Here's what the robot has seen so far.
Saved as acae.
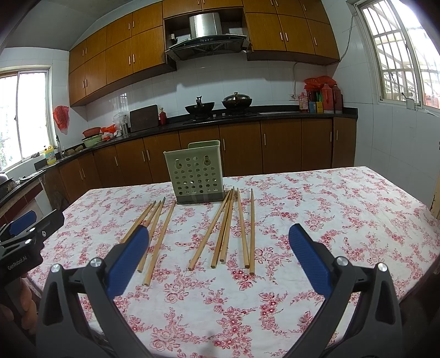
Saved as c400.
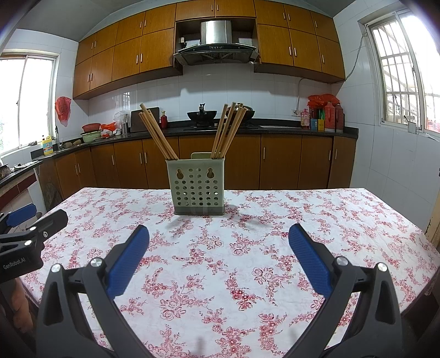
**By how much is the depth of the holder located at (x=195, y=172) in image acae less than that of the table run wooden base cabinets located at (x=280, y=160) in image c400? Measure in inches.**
44.8 in

